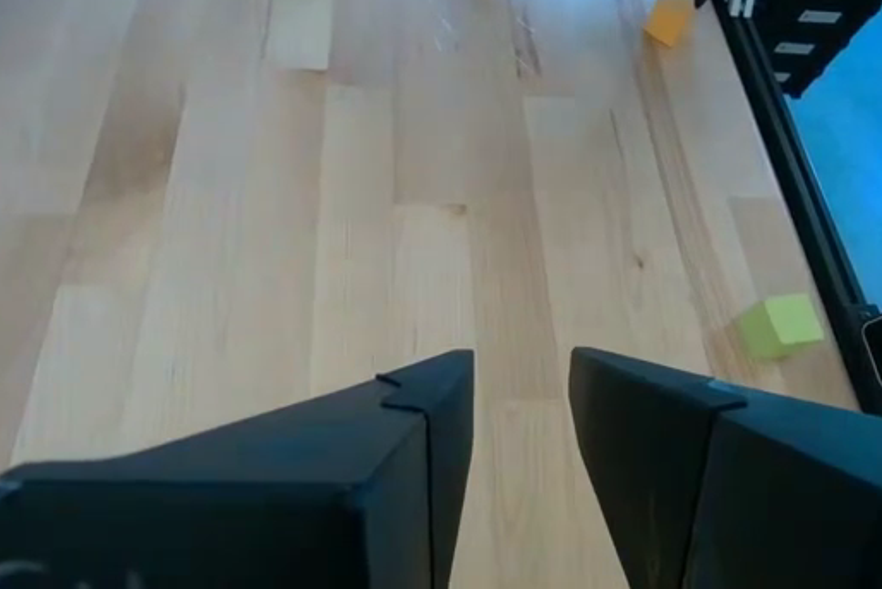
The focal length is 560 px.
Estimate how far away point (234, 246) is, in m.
0.333
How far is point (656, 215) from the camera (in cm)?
38.7
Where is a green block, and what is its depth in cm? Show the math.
Position in the image: (779, 323)
Edge pixels: (767, 298), (790, 352)
Size in the image = √((790 − 767)² + (352 − 298)²) = 59 px
Actual size ≈ 3.4 cm
Depth = focal length × actual size ÷ size in the image = 560 × 3.4 ÷ 59 = 32.3 cm
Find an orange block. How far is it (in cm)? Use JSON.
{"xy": [673, 12], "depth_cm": 45.1}
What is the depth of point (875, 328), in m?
0.337
